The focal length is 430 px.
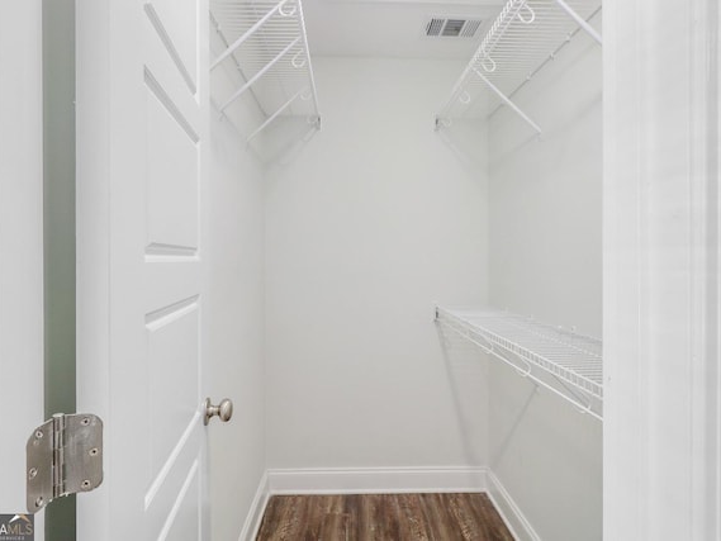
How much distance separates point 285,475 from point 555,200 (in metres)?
1.99

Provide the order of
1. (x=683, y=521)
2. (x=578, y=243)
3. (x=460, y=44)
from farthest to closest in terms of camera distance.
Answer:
(x=460, y=44) > (x=578, y=243) > (x=683, y=521)

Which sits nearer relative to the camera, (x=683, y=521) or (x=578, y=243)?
(x=683, y=521)

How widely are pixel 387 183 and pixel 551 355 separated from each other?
4.76ft

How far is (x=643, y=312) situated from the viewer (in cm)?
43

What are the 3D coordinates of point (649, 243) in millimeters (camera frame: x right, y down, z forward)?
(285, -26, 426)

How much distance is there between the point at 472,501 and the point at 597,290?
147 cm

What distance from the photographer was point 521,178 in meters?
2.07

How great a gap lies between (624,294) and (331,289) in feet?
6.71

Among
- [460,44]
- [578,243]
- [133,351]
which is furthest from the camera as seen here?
[460,44]

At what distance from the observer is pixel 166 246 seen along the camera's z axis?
0.72m

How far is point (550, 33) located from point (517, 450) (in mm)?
1827

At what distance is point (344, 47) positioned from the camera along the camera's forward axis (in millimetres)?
2314

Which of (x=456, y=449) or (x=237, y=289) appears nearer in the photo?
(x=237, y=289)

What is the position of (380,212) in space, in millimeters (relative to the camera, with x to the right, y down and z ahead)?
(115, -332, 2452)

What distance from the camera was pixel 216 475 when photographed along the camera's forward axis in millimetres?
1474

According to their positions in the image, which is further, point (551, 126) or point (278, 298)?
point (278, 298)

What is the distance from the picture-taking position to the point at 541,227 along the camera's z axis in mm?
1868

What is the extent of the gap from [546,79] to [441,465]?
6.68ft

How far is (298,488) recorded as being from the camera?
240 centimetres

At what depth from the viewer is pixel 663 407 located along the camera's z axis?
16.1 inches

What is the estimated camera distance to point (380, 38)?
87.3 inches

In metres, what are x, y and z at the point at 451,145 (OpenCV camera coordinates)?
(0.52, -0.72, 2.47)
